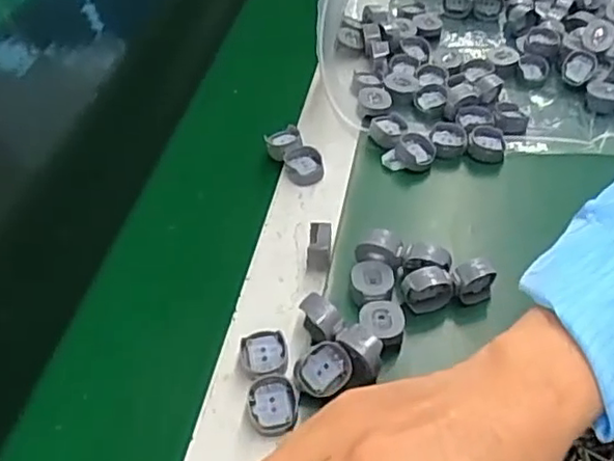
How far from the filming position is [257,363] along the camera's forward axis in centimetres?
36.3

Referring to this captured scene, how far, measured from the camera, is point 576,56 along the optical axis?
52.3 centimetres

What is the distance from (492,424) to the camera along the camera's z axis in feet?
0.822

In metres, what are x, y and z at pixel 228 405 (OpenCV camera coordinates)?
(-0.040, 0.092, 0.355)

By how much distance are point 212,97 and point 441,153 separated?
0.939ft

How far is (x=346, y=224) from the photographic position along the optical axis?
1.439 ft

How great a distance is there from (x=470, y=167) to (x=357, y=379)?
0.647 feet

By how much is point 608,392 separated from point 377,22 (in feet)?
1.296

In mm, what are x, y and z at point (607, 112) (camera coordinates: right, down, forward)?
(239, -94, 505)

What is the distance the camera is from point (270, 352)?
366mm

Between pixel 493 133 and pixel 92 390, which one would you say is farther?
pixel 493 133

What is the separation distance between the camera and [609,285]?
0.285 meters

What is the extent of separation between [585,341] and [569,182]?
22.7cm

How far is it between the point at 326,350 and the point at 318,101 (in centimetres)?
24.2

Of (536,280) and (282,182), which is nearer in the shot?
(536,280)

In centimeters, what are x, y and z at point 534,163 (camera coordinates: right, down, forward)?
(16.9, -5.0, 47.6)

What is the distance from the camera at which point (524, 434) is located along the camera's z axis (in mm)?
252

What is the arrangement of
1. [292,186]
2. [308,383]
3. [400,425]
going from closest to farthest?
1. [400,425]
2. [308,383]
3. [292,186]

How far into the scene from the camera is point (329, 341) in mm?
358

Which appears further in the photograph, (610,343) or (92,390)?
(92,390)

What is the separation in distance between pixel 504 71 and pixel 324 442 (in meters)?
0.388

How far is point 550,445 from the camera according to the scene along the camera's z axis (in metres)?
0.254

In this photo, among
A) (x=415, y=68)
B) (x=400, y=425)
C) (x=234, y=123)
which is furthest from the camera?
(x=234, y=123)
